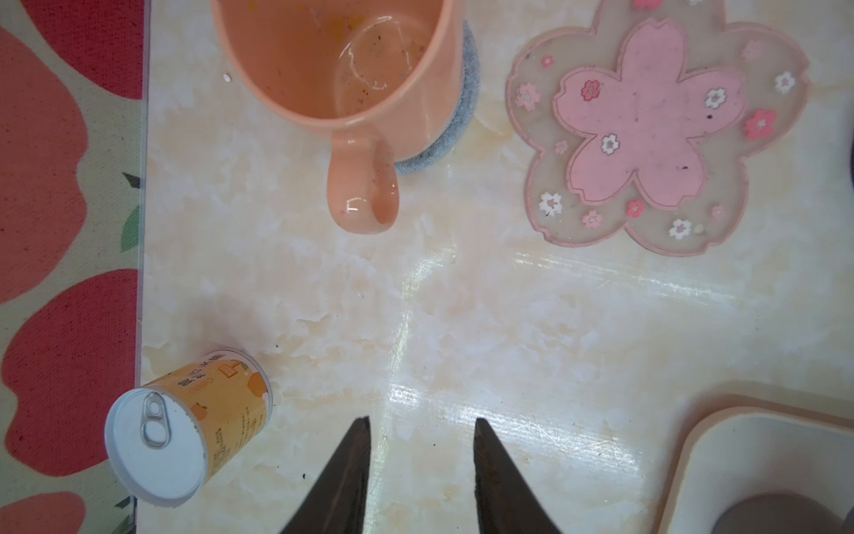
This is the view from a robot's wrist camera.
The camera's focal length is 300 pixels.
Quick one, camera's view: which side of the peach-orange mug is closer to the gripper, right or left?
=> Right
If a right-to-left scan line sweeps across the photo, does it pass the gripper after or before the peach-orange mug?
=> Before
